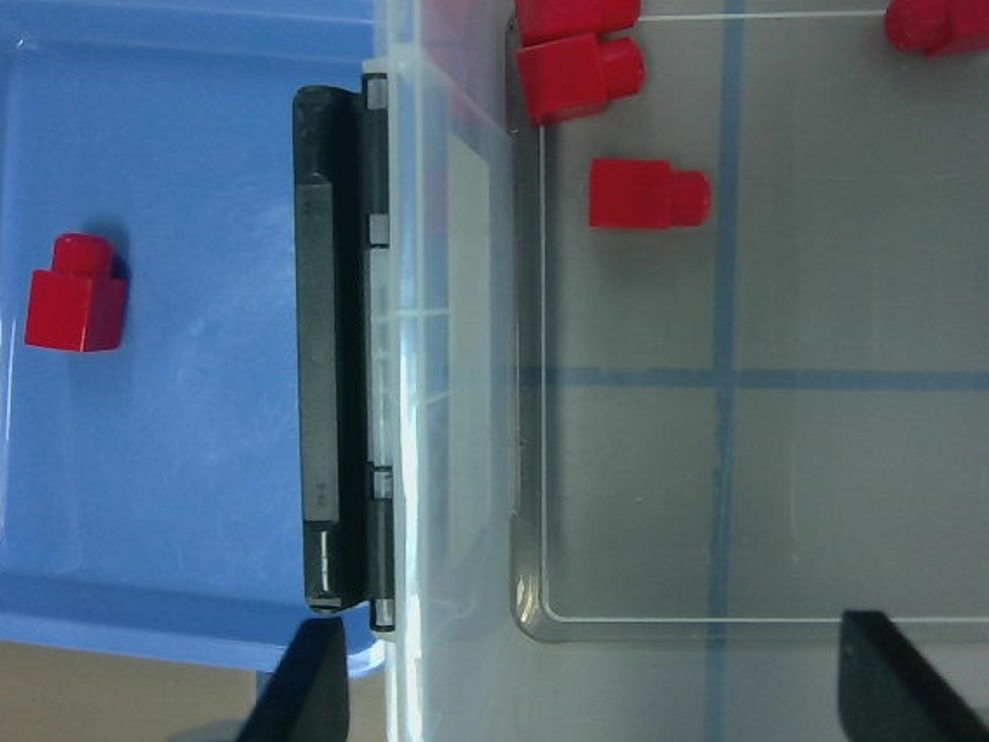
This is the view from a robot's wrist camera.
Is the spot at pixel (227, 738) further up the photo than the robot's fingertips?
No.
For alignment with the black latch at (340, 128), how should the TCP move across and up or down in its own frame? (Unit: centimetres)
The gripper should go 7.3 centimetres to the left and 11.4 centimetres up.
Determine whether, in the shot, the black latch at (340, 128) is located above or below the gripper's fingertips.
In the shot, the black latch at (340, 128) is above the gripper's fingertips.
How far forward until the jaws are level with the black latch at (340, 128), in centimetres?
11.1 centimetres ahead.
